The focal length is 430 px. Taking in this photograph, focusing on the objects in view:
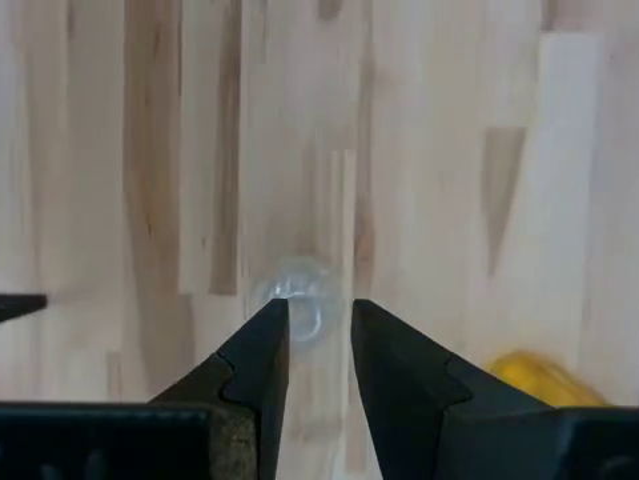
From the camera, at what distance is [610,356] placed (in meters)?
0.35

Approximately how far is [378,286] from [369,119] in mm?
125

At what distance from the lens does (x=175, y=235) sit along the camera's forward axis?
32.1cm

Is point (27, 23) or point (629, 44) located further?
point (629, 44)

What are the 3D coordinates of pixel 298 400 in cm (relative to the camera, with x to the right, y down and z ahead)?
(-1.7, 12.5, 33.3)

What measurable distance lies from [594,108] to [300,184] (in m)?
0.23

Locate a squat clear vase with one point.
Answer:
(297, 294)

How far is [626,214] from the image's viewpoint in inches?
13.45

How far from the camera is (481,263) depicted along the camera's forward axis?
33.6cm

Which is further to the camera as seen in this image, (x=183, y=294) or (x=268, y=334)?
(x=183, y=294)

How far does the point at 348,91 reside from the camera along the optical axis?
324 mm

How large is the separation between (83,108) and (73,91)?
1.5 centimetres

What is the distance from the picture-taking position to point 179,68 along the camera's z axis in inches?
12.40

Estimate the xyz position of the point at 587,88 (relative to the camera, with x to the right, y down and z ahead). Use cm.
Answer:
(19.9, -11.2, 33.5)

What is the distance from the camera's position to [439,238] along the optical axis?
334 millimetres

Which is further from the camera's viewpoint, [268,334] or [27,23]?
[27,23]

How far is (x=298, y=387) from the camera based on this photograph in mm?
332

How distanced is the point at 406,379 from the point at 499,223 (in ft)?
0.96
